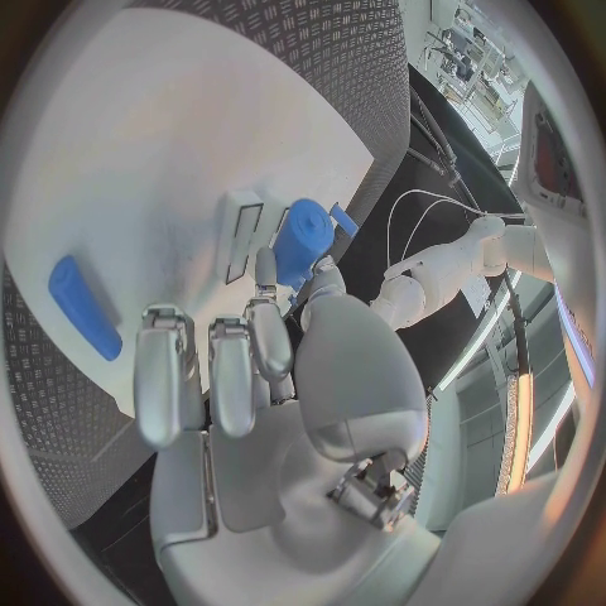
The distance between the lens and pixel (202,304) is 5.2 in.
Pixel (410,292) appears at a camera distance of 10.6 in.
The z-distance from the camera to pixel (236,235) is 3.9 in.
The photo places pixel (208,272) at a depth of 4.6 in.
